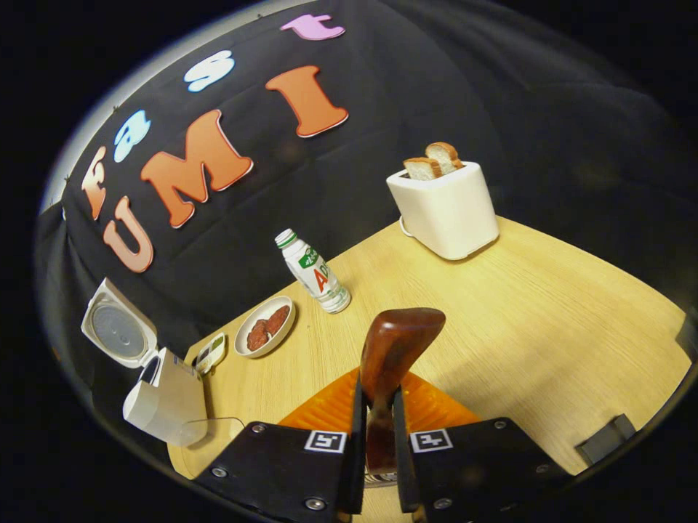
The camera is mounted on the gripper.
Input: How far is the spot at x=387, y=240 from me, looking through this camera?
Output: about 60.2 cm
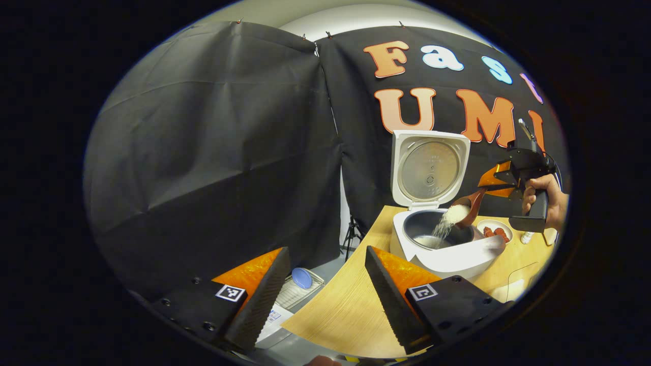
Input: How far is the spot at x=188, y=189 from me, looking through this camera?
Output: about 33.9 cm
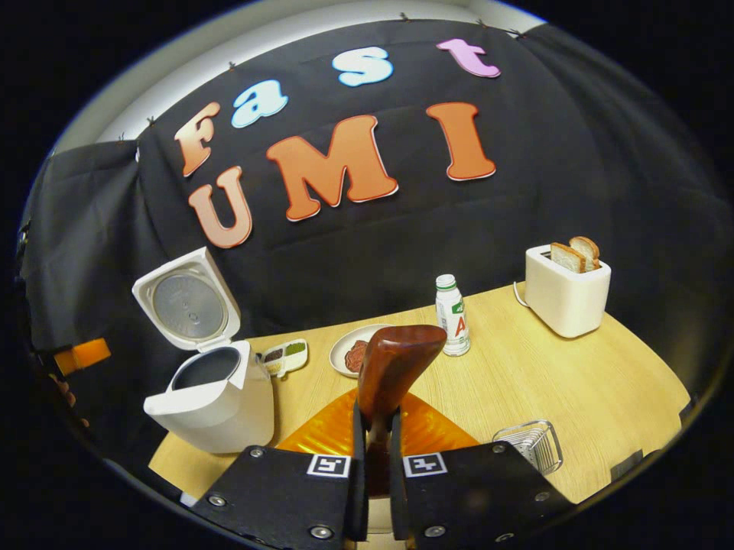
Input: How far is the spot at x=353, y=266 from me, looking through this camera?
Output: about 79.6 cm
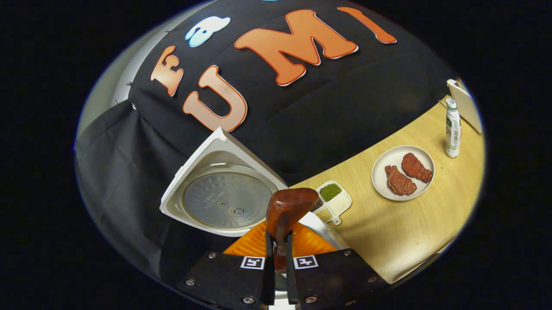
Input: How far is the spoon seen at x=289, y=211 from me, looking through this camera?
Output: about 8.0 cm
